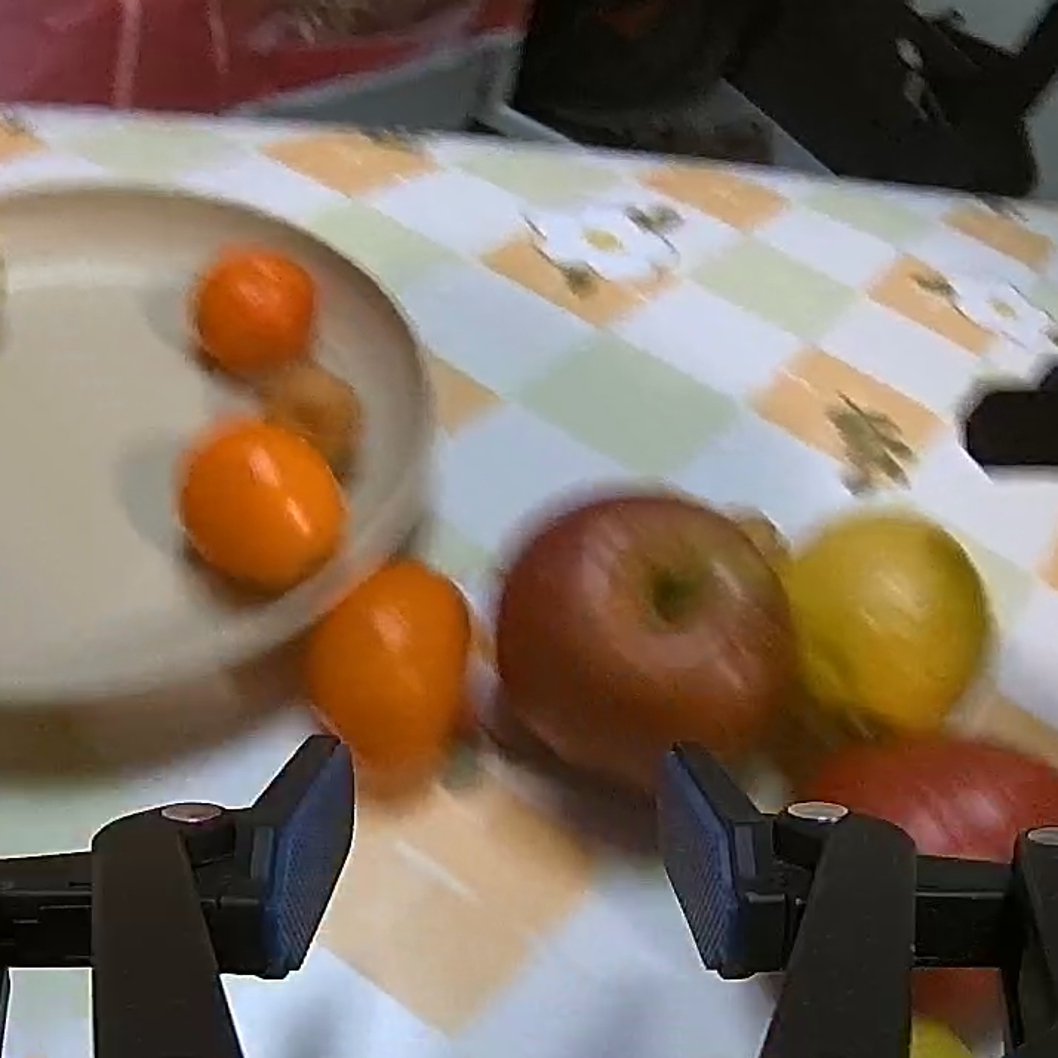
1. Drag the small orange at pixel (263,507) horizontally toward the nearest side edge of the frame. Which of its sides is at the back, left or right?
Right
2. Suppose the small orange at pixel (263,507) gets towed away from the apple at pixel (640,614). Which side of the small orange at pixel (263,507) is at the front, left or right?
Left
